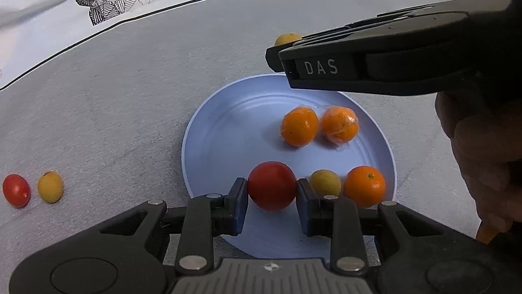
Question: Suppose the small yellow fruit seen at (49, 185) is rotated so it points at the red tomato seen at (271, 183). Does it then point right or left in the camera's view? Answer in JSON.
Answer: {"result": "right"}

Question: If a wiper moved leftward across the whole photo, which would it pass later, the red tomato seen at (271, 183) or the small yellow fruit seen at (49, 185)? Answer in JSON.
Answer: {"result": "the small yellow fruit"}

